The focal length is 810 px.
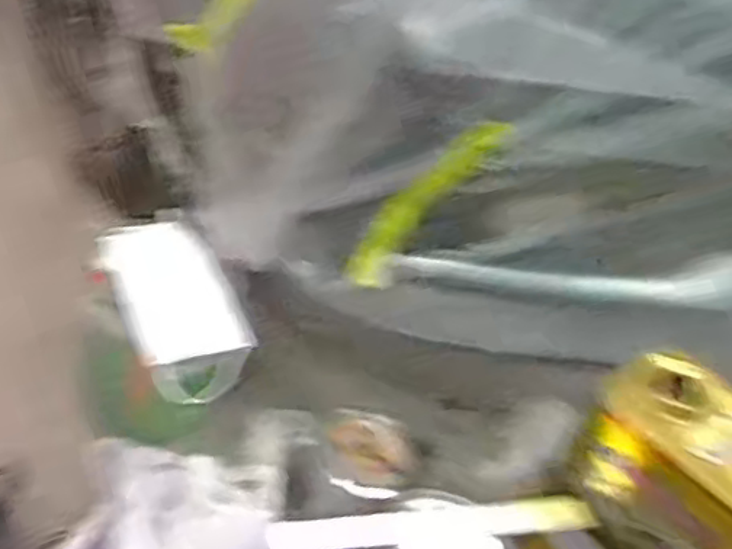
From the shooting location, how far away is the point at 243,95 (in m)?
0.703

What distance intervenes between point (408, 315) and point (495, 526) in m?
0.319

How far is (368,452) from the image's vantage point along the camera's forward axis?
2.714 ft

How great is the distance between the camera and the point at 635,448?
0.779m

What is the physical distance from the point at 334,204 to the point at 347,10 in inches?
6.46

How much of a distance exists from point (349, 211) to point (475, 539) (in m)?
0.306

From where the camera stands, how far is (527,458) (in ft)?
3.371

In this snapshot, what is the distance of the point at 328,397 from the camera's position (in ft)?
3.515

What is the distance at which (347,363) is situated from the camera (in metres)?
1.060

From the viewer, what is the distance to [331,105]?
0.689 m

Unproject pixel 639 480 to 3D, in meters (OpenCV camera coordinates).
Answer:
(0.224, 0.177, 0.781)

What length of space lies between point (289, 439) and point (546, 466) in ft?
1.044

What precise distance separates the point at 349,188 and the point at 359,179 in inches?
0.46

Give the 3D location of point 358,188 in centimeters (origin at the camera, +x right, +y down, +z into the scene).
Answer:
(-1.1, -7.5, 72.1)

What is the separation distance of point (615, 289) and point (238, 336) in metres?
0.369

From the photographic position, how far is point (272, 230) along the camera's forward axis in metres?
0.741

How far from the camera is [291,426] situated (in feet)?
2.918

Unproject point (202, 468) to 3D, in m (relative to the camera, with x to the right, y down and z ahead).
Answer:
(-0.169, 0.200, 0.820)
